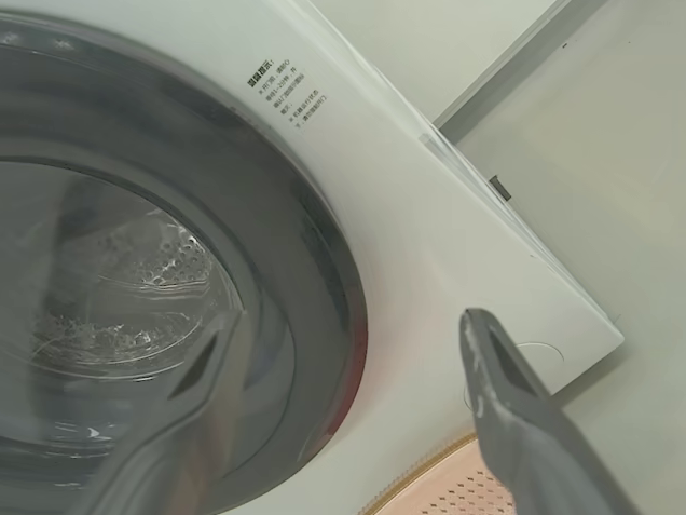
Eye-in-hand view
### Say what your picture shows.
It shows the front of a white washing machine with a round, dark-rimmed door, seen between two grey gripper fingers.

### How far is it from point (213,132) over to the printed text near (287,92)? Reply in plain English.
A straight line from point (213,132) to the printed text near (287,92) would be 5.8 centimetres long.

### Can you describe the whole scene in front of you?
A white front-loading washing machine appears at a tilt, with its round, grey-rimmed door on the left and a small block of printed text on its front panel. Part of a peach-coloured item with small holes and a tan rim shows at the bottom, and pale surfaces fill the right side. Two grey gripper fingers reach in from the bottom edge.

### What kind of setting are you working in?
I'm in an indoor space, right by a white front-loading washing machine.

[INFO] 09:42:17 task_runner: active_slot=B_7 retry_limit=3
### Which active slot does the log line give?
The active slot is B_7.

### In this picture, how far from the camera is the printed text near (287,92)? Reply in plain English.
The printed text near (287,92) appears at a camera distance of 37.6 centimetres.

